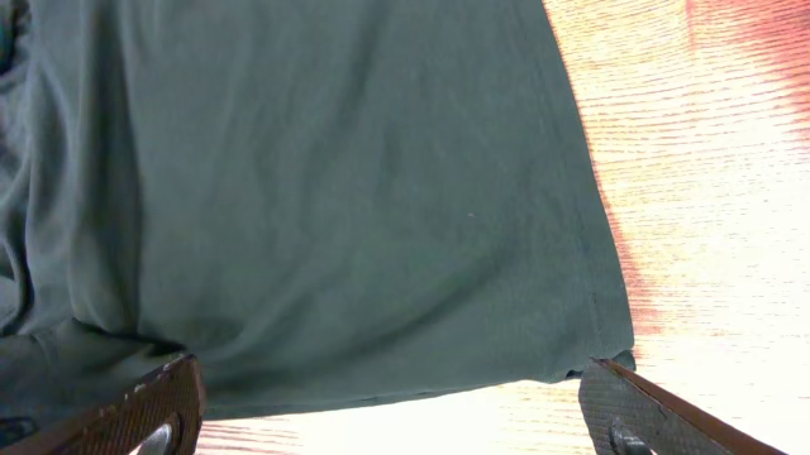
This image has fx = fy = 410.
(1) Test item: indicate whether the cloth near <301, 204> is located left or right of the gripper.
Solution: left
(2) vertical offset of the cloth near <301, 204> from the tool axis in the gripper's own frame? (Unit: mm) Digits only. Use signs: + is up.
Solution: -32
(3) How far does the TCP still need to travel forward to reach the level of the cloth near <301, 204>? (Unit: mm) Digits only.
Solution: 189
